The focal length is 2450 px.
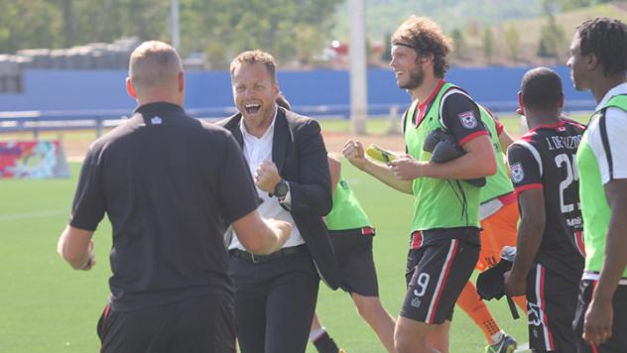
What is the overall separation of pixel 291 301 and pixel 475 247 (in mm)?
1400

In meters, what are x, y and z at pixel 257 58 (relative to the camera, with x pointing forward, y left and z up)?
(14.00, 0.32, 0.67)

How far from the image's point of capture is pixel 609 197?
10.1m

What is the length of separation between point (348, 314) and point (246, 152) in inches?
327

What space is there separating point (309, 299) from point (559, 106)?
179 cm

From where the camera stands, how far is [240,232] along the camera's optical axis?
10508mm

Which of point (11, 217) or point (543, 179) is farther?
point (11, 217)

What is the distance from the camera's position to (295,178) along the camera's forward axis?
13.6 meters

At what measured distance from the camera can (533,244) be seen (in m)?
13.1

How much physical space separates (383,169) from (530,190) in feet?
8.61

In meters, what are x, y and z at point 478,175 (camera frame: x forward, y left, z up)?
(13.78, -0.93, 0.01)

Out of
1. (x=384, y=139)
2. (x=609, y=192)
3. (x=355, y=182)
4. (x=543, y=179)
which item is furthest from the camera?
(x=384, y=139)

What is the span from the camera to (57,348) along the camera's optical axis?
1966 centimetres

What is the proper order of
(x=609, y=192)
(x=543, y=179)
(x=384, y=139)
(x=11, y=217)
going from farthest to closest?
(x=384, y=139), (x=11, y=217), (x=543, y=179), (x=609, y=192)

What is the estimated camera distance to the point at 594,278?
34.4 ft

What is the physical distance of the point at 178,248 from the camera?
10.2 metres

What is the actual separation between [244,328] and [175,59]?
3.73 metres

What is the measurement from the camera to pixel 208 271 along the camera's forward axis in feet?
34.2

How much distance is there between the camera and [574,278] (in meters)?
13.4

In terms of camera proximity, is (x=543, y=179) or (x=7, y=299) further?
(x=7, y=299)

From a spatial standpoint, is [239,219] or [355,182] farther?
[355,182]

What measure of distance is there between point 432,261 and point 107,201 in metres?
4.04

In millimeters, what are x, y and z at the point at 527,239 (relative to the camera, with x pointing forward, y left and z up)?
(13055, -1140, -336)
